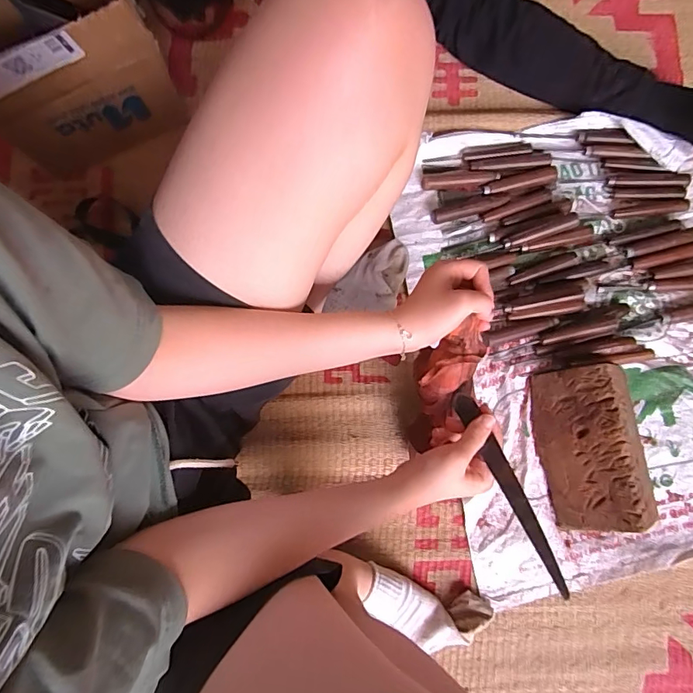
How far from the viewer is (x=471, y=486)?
0.425 meters

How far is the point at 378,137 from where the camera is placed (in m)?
0.323

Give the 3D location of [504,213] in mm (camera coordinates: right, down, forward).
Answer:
(236, -199, 679)

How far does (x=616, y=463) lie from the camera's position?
54.6cm

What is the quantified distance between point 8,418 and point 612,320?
68.0 centimetres

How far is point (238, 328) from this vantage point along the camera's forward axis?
37.7cm

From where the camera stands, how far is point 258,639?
12.30 inches

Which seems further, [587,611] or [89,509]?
[587,611]

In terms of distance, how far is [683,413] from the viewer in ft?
1.987

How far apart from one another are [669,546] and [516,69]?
708mm

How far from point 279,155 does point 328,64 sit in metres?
0.064

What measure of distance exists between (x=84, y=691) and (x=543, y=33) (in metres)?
0.863

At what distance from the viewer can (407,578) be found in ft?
1.877

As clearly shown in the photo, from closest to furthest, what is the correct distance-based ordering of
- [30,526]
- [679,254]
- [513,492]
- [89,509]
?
[30,526], [89,509], [513,492], [679,254]

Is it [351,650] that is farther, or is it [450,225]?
[450,225]

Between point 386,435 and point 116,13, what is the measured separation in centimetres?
59.0

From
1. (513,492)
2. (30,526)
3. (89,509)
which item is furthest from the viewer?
(513,492)

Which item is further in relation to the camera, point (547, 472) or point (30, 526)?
point (547, 472)

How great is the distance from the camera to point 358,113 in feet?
1.003

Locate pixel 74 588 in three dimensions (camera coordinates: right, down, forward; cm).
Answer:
(-16.2, 14.5, 26.9)

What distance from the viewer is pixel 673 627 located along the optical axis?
22.08 inches

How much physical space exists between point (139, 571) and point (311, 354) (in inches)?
8.10

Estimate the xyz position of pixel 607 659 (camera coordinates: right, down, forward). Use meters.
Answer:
(0.333, 0.399, 0.558)
